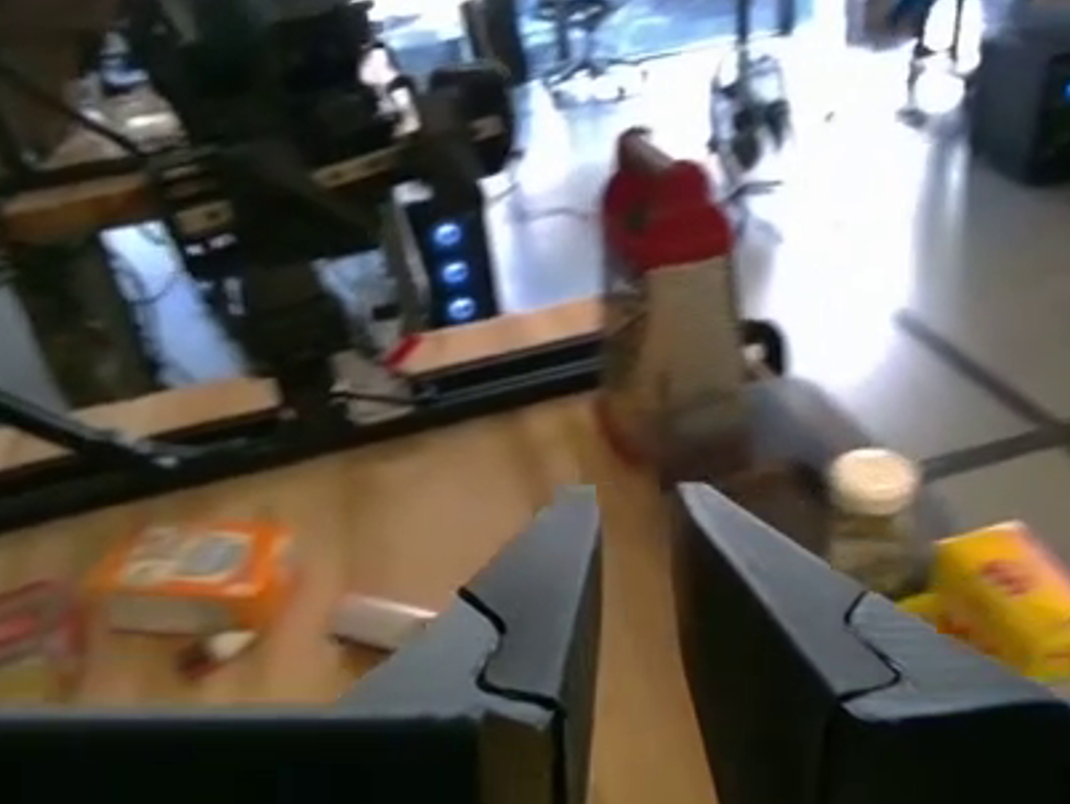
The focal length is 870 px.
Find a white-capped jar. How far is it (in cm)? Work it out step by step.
Position in the image: (874, 472)
Endpoints: (831, 523), (911, 523)
Size in pixels = 911 - 831 = 80 px
True size ≈ 4.3 cm
Distance from the camera = focal length * true size / size in pixels = 870 * 4.3 / 80 = 46.8 cm
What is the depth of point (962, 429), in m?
2.08
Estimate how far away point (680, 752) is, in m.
0.47
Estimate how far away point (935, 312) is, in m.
2.58
